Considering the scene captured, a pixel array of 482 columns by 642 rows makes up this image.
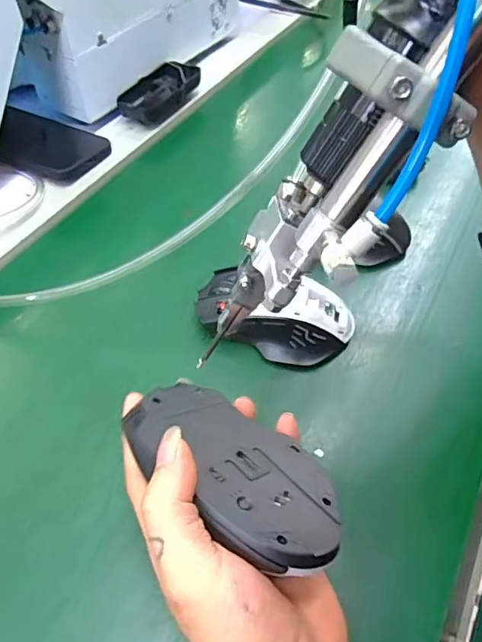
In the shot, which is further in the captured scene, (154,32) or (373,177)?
(154,32)

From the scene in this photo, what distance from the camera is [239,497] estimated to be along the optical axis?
21.0 cm

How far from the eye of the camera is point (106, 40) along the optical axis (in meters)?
0.50

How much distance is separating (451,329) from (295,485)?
0.671ft

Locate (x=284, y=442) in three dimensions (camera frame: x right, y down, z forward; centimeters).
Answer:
(2.2, 6.3, 25.6)

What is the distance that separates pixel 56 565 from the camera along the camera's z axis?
282 millimetres

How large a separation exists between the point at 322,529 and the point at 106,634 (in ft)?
0.46

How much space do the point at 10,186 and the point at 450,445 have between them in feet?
1.47

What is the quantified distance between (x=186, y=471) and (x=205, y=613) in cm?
5.1

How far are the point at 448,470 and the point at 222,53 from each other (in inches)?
23.92

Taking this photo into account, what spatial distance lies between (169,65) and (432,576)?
22.59 inches

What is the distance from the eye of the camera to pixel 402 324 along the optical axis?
1.236 feet

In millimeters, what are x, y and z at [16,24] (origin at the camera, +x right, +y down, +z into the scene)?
(-189, -249, 410)

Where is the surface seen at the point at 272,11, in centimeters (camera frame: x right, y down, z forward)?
(4.5, -44.4, 71.1)

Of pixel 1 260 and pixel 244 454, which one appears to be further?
pixel 1 260

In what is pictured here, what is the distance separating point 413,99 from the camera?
0.454 ft

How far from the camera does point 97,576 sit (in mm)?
276

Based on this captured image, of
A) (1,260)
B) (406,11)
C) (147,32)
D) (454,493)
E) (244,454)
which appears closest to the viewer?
(406,11)

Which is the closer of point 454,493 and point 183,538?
point 183,538

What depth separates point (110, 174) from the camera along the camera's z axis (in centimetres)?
50.4

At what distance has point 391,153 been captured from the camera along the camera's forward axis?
151 millimetres

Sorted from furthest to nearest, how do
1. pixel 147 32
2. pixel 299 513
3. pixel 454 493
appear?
pixel 147 32, pixel 454 493, pixel 299 513

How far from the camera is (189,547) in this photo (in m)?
0.18
